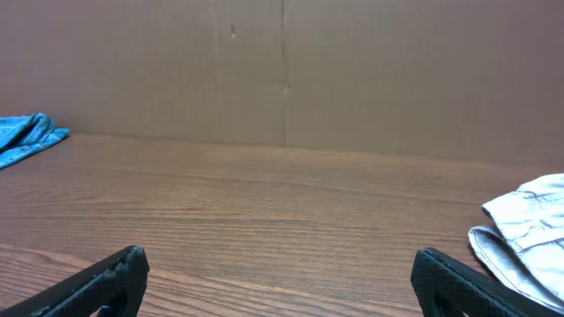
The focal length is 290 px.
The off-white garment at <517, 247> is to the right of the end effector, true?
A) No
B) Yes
B
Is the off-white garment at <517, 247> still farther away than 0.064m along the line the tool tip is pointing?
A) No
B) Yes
B
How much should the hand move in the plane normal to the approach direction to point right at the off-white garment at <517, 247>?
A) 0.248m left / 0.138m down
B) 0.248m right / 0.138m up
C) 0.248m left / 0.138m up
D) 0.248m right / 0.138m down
D
